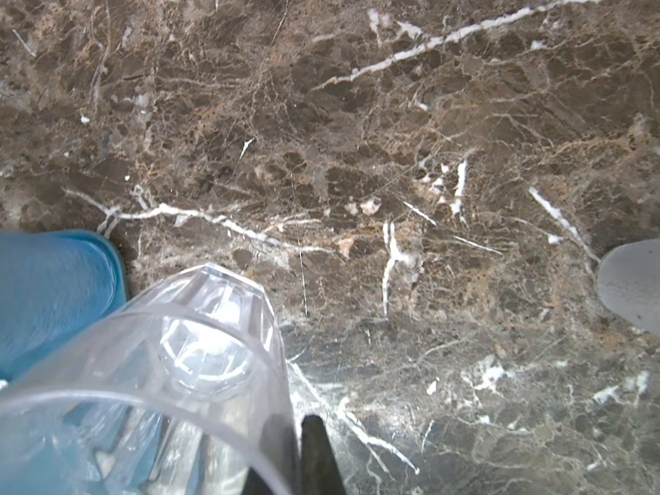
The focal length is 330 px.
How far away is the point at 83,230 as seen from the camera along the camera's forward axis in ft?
0.83

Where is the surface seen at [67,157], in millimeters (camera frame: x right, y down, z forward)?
(-219, -71, 252)

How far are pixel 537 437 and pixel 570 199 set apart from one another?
18.0cm

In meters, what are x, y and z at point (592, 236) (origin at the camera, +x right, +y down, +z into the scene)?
(0.202, -0.008, 0.281)

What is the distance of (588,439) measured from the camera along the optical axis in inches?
11.36

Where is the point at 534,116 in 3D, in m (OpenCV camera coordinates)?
(0.156, -0.095, 0.273)

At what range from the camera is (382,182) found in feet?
0.88

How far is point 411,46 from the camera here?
266 millimetres

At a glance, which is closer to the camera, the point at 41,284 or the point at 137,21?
the point at 41,284

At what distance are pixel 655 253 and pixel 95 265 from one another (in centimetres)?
38.8

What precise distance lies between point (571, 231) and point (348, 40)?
0.735 ft

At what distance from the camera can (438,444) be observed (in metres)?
0.28

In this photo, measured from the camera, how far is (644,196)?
281 mm

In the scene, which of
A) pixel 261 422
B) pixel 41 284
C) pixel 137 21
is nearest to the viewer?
pixel 261 422

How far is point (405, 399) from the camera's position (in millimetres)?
278

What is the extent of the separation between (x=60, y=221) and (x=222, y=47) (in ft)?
0.63

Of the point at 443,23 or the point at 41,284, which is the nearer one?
the point at 41,284

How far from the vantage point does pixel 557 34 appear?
272mm

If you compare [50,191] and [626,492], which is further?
[626,492]

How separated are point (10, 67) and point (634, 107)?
49.8cm

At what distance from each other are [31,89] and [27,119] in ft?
0.07

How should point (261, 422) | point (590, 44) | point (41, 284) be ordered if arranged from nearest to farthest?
point (261, 422) → point (41, 284) → point (590, 44)

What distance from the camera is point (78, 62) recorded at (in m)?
0.25
